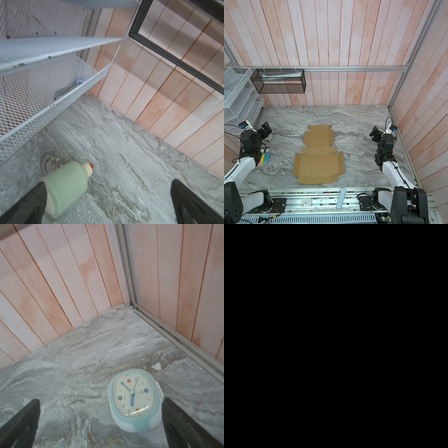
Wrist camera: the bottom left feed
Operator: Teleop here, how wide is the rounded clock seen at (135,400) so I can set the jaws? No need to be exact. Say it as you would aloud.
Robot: Ten centimetres.
